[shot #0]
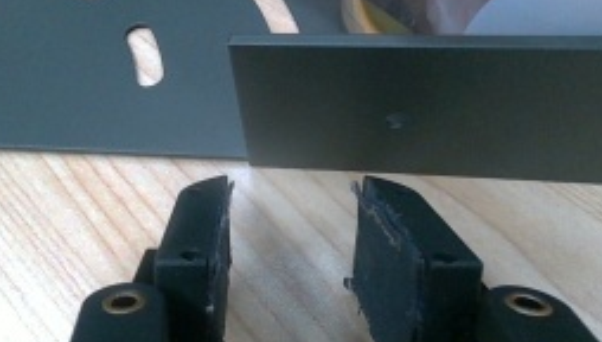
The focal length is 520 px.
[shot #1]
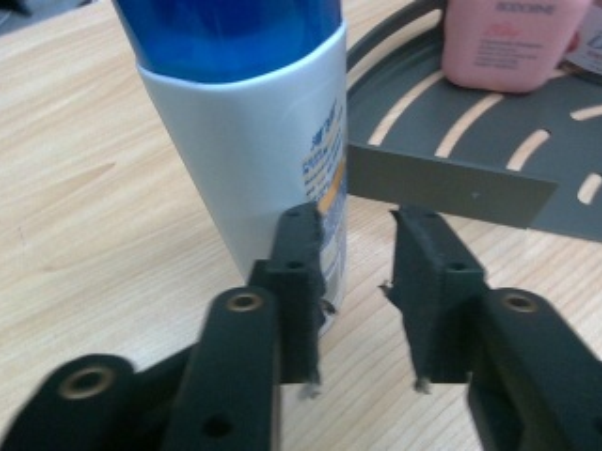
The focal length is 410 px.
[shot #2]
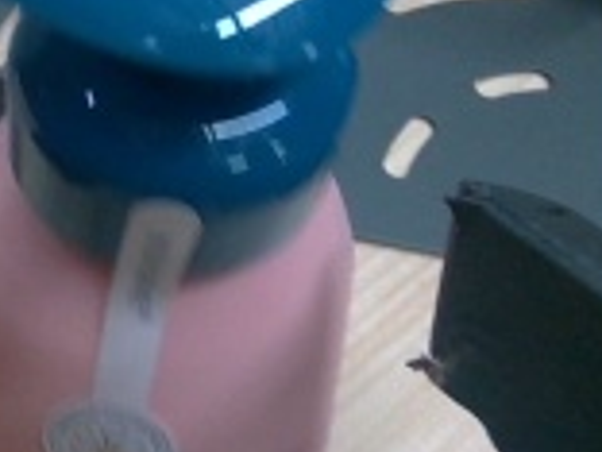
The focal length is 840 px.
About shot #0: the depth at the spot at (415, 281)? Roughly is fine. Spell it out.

seventy millimetres

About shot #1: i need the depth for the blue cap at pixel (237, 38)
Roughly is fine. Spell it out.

eighty-two millimetres

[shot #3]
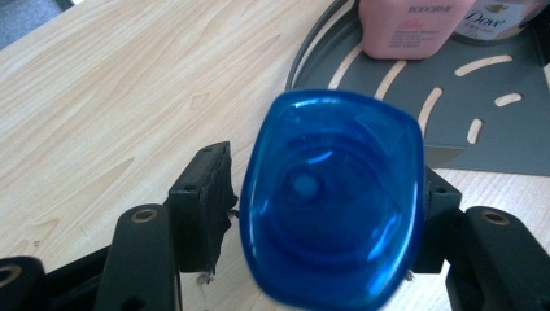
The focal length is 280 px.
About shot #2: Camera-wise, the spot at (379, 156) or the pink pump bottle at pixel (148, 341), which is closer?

the pink pump bottle at pixel (148, 341)

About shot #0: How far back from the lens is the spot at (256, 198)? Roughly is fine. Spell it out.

one hundred twenty-three millimetres

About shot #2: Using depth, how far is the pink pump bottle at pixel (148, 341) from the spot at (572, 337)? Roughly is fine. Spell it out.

forty-five millimetres

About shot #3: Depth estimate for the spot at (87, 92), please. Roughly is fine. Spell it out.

two hundred sixty millimetres

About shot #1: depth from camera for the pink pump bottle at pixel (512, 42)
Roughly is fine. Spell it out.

two hundred twenty-six millimetres

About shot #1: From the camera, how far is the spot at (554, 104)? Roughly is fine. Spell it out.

two hundred fifty-four millimetres

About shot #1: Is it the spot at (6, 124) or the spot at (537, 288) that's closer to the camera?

the spot at (537, 288)

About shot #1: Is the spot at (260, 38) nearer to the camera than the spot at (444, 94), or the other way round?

the spot at (260, 38)

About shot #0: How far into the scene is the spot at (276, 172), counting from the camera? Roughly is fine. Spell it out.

one hundred twenty-six millimetres

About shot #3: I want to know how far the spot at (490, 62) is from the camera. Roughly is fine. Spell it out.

two hundred fifty-two millimetres

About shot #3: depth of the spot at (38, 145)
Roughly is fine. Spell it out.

two hundred forty-two millimetres

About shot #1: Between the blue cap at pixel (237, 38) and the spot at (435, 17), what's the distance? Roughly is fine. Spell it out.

two hundred eighty millimetres

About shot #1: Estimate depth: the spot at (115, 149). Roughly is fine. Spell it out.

two hundred sixty-eight millimetres

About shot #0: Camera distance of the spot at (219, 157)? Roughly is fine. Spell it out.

one hundred twenty-eight millimetres

